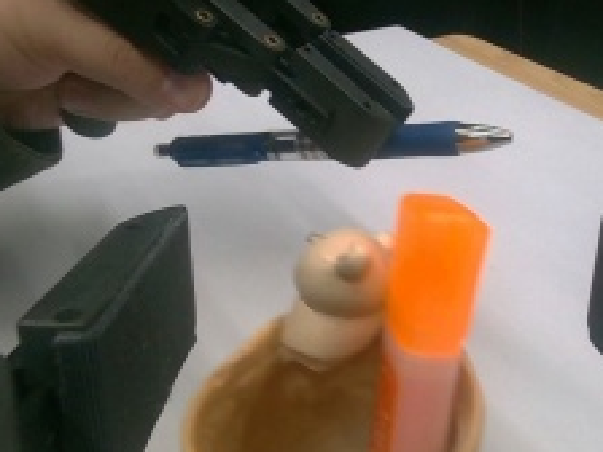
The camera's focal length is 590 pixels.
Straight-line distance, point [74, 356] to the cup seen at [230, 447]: 11 centimetres.
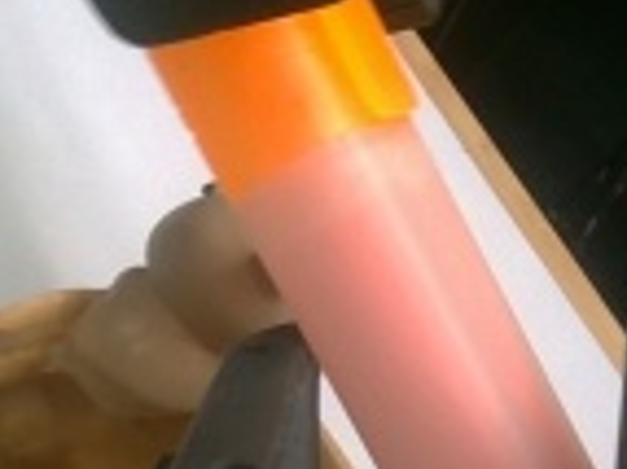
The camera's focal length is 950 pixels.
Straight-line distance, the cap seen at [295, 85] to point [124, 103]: 26 centimetres.
